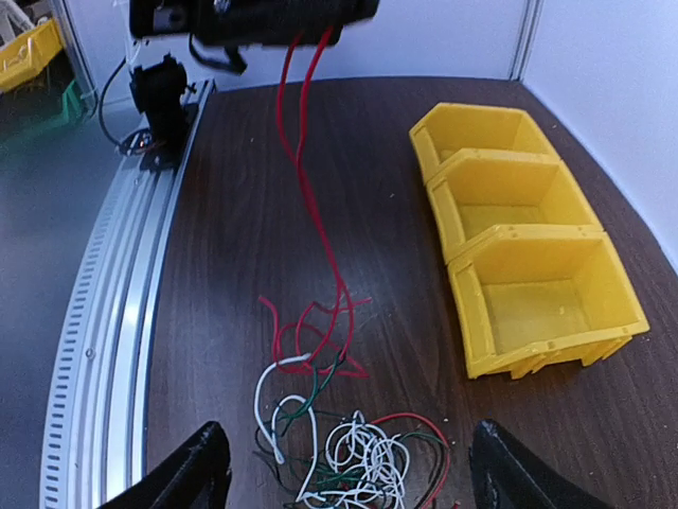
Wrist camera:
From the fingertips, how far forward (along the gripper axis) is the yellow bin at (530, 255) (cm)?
23.8 cm
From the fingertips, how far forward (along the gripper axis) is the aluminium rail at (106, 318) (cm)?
21.6 cm
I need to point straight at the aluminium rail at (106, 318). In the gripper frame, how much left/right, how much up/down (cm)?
26.9 cm to the left and 11.7 cm down
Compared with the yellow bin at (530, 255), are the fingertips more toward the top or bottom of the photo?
bottom
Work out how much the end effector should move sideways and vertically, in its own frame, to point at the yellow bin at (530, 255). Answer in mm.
184 mm to the right and 47 mm down
